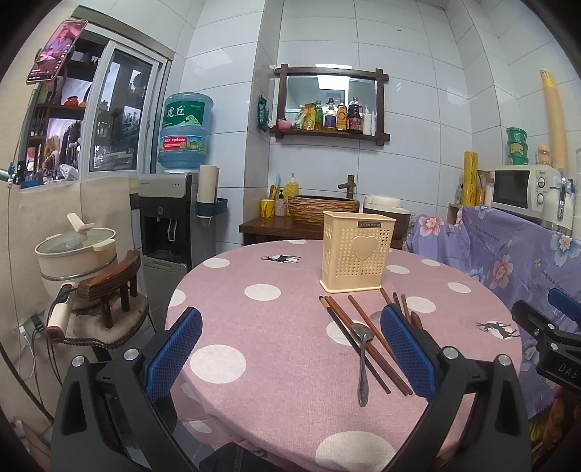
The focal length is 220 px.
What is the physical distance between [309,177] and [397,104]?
826 mm

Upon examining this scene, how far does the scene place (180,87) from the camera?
3.314ft

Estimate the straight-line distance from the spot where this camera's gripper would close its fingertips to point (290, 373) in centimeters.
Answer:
15.5

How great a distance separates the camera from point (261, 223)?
1.152m

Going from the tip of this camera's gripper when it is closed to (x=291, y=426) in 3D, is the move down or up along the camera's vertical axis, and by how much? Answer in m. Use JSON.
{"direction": "down", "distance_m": 0.137}

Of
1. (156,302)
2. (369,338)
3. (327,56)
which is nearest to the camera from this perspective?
(369,338)

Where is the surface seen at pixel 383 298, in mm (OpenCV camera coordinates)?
(189, 112, 420)

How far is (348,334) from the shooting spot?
305 mm

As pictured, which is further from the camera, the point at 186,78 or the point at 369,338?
the point at 186,78

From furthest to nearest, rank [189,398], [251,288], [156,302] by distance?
[156,302]
[251,288]
[189,398]

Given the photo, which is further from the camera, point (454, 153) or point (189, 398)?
point (454, 153)

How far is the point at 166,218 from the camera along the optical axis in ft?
3.039

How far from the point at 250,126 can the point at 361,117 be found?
681 mm

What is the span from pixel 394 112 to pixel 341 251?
133.5cm

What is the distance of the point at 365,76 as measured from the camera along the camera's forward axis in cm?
112.4

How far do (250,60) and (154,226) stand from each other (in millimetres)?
1032

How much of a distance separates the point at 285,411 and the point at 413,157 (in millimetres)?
1550

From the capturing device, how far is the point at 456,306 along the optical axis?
36.6 cm

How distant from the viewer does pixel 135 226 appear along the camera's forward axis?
932 millimetres

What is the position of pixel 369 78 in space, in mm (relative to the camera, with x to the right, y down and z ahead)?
(536, -1127, 1143)

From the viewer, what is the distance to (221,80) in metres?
0.962

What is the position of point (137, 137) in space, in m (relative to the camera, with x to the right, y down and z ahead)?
(-0.829, -0.574, 0.891)

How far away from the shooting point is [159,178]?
0.854 metres

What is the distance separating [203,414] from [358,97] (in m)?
1.668

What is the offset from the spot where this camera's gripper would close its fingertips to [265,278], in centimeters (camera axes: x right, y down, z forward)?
(-5.8, 4.3, 36.6)

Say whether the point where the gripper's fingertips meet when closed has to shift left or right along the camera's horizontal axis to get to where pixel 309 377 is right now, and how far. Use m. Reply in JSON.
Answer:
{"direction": "right", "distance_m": 0.022}

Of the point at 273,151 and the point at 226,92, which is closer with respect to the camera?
the point at 226,92
